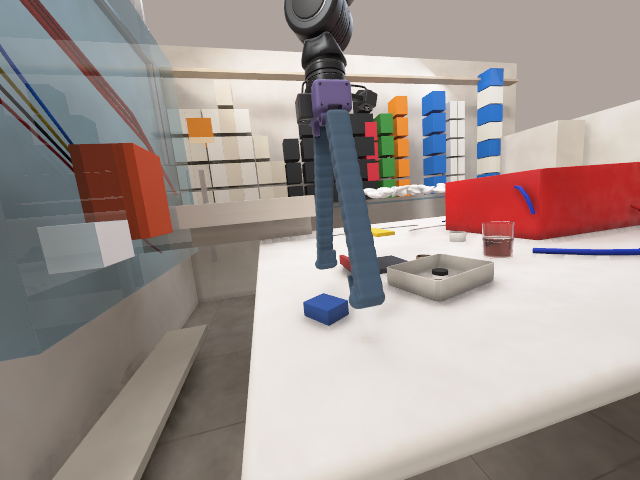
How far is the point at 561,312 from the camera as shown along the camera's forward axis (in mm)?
355

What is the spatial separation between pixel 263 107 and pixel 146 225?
222.4 cm

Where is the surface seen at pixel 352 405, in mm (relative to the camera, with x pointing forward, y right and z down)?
(225, 30, 154)

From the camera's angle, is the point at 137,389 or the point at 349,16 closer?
the point at 349,16

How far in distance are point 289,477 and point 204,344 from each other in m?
1.955

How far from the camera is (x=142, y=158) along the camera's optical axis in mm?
855

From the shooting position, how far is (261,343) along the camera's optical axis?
343mm

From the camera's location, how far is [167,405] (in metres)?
0.973

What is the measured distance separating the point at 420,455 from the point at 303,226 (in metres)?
1.399

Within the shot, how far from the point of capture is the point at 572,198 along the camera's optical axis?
2.737 feet

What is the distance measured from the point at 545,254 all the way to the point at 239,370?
1582mm

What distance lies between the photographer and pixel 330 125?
0.339 meters

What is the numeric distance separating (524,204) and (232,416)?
152.9 cm

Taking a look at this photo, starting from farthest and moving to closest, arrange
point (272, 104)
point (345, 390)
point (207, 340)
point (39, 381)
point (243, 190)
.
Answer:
point (272, 104), point (243, 190), point (207, 340), point (39, 381), point (345, 390)

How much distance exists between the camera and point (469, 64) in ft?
10.119

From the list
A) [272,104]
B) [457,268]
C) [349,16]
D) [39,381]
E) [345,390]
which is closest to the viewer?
[345,390]

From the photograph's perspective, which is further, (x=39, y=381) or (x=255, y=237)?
(x=255, y=237)

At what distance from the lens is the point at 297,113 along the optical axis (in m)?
0.378

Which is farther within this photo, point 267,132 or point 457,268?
point 267,132

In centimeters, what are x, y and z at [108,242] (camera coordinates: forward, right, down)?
(66.3, -58.0, 0.7)

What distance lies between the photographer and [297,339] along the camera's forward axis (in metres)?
0.345

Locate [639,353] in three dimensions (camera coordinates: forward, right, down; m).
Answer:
(0.259, 0.343, 0.122)

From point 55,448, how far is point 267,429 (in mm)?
1244
